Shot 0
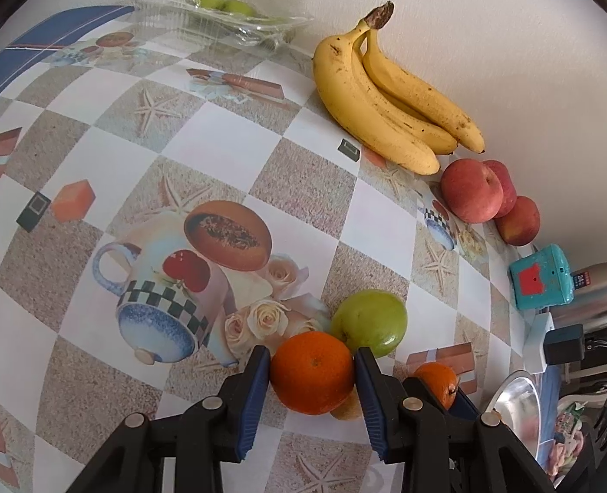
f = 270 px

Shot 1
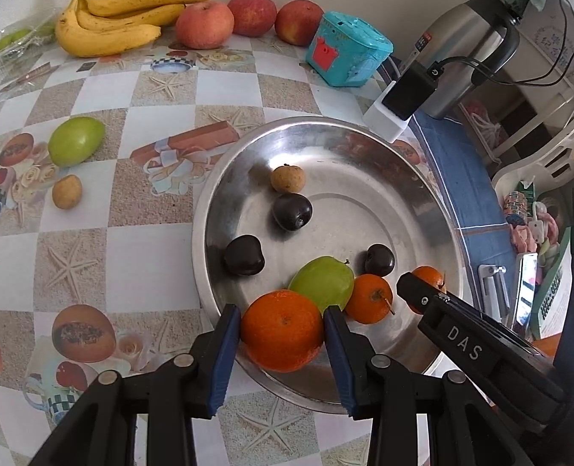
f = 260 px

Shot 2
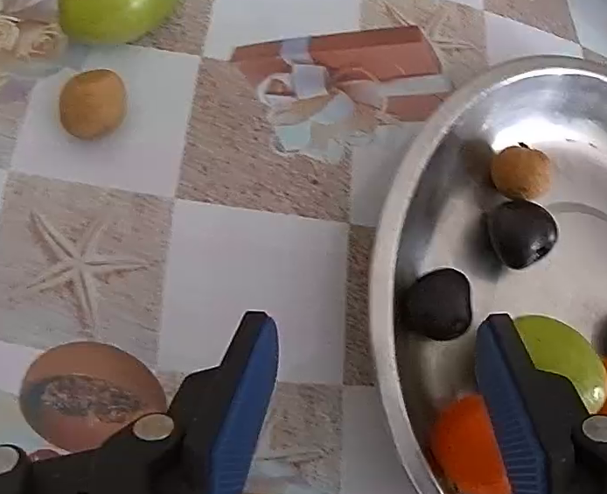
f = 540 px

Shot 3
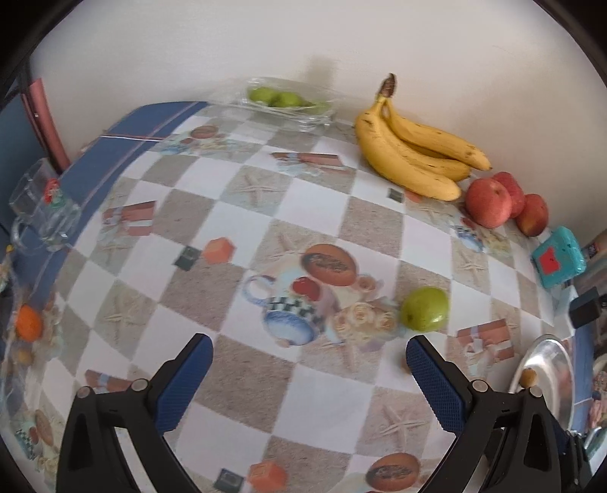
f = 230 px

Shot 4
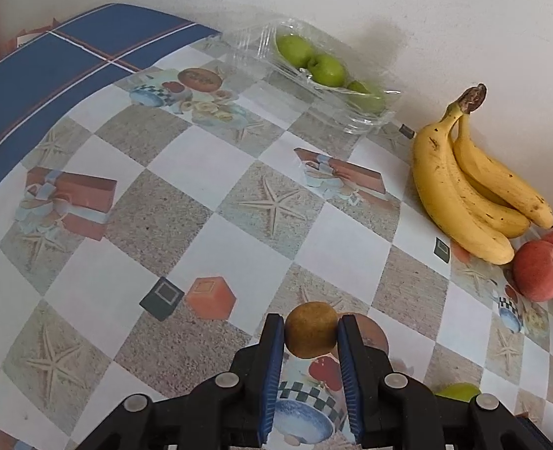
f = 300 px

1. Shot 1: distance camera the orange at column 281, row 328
Roughly 10.5 cm from the viewpoint.
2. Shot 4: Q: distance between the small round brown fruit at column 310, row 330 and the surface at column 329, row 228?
Close to 12.8 cm.
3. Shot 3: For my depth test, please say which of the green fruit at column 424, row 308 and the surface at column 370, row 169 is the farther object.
The surface at column 370, row 169 is further away.
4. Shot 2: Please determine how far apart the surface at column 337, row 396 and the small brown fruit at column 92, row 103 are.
Close to 13.5 cm.
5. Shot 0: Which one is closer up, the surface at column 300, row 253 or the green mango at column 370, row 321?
Should be the green mango at column 370, row 321.
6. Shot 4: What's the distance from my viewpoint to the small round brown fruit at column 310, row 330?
Somewhere near 11.9 cm.
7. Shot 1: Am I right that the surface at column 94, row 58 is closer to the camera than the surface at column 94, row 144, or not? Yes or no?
No
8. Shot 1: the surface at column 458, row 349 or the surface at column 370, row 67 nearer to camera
The surface at column 458, row 349.
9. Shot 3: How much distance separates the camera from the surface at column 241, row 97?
The depth is 31.3 cm.
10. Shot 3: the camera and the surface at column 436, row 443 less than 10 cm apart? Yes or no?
No
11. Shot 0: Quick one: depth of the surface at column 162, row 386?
Maybe 10.4 cm.
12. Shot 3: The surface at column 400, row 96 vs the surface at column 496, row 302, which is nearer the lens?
the surface at column 496, row 302
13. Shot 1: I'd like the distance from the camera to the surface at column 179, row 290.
Its depth is about 16.0 cm.
